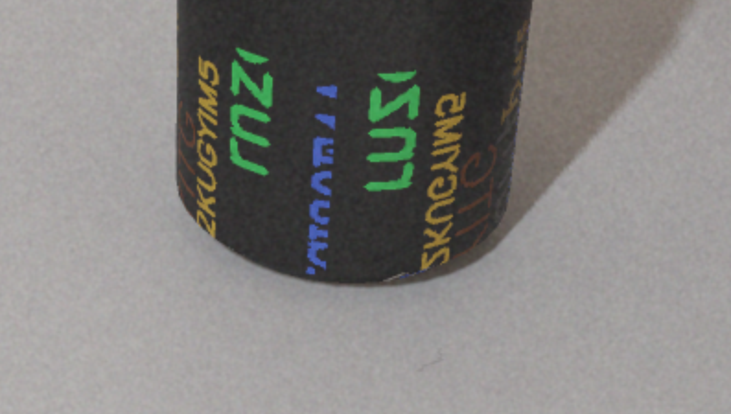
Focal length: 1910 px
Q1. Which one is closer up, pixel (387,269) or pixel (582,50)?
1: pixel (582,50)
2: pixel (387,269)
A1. 2

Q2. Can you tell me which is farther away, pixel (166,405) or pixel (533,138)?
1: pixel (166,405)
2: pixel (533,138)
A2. 2

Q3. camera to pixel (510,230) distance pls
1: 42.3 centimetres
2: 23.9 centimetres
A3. 1

